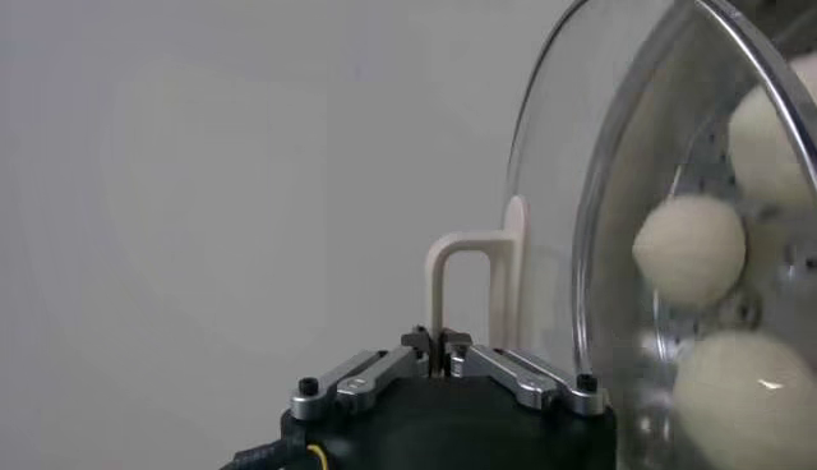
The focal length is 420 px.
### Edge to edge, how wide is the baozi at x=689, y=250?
~7.4 centimetres

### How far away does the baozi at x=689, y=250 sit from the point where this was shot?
~27.2 centimetres

